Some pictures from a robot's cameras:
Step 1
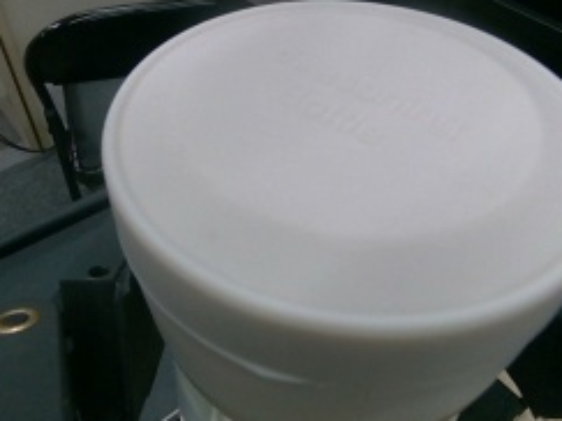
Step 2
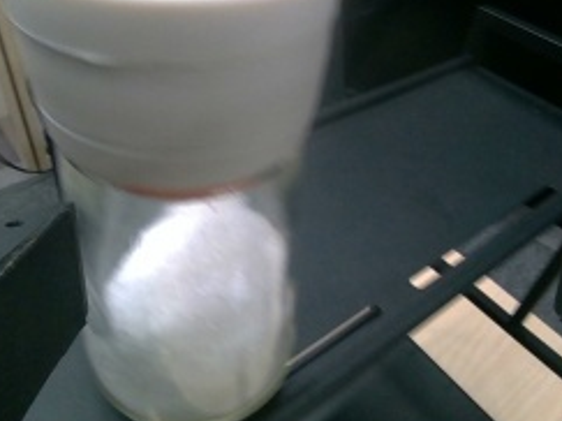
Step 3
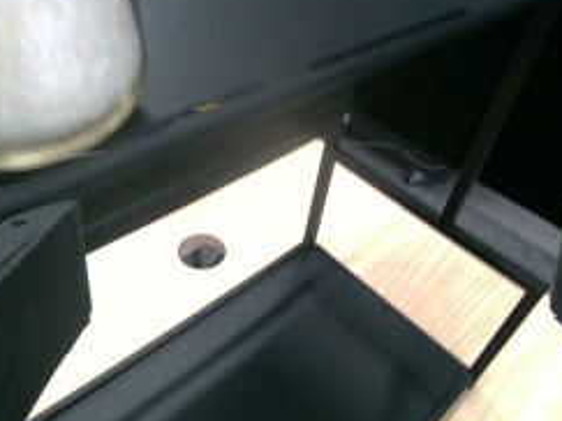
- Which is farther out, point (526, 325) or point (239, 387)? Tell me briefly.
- Point (526, 325) is the more distant one.
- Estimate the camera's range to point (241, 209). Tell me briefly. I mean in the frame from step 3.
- I'd say 20.5 inches.
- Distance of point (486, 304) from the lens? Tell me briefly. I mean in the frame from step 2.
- Roughly 21.7 inches from the viewpoint.
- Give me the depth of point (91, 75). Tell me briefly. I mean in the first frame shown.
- 32.4 inches.
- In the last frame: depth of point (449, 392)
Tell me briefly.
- It's about 15.6 inches away.
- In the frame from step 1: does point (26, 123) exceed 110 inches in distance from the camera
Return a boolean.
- false
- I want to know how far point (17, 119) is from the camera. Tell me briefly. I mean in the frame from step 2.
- Roughly 53.2 inches from the viewpoint.
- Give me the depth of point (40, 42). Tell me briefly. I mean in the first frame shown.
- It's about 29.2 inches away.
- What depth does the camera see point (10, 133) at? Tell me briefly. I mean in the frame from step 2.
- Point (10, 133) sits about 55.3 inches away.
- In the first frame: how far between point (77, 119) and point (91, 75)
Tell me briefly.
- It's about 8.2 inches.
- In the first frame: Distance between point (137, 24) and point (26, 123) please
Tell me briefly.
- approx 33.4 inches
